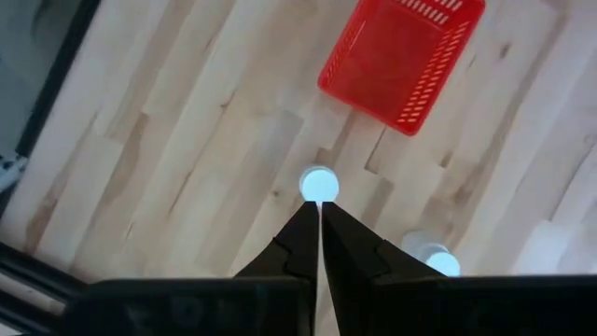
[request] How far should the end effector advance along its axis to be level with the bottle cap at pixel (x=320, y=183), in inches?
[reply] The forward offset of the bottle cap at pixel (x=320, y=183) from the gripper's fingertips along the gripper's pointing direction is 6.9in.
